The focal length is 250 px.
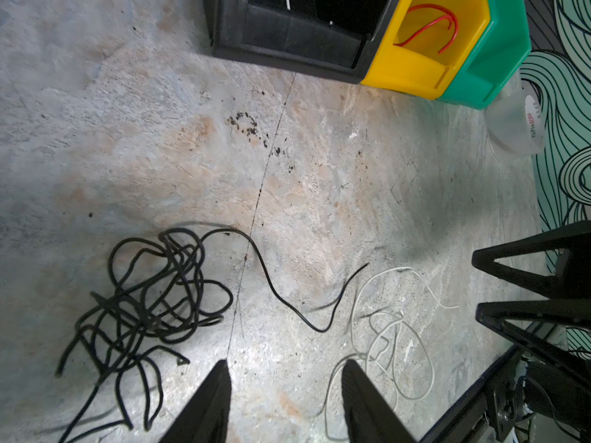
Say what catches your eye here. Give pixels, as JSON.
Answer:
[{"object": "knotted thin black cable", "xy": [150, 299]}]

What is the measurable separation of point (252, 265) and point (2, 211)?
4.75 inches

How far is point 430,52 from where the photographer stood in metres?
0.253

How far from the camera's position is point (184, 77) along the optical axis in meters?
0.152

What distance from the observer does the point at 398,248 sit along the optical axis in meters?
0.257

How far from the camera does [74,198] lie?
11.7cm

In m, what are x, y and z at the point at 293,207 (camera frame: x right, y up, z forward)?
(-0.002, 0.010, 0.189)

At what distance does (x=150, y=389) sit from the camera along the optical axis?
12.6cm

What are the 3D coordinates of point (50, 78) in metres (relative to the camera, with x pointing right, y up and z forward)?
(-0.118, 0.064, 0.116)

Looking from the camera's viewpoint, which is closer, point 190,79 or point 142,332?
point 142,332

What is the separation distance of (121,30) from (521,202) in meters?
0.619

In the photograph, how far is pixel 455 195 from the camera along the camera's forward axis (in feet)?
1.103

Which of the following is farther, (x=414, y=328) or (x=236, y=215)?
(x=414, y=328)

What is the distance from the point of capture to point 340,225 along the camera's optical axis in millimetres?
215

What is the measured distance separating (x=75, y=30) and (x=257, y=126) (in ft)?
0.341

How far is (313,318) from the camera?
189 mm

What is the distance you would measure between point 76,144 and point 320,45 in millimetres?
151

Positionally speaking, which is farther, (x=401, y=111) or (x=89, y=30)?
(x=401, y=111)
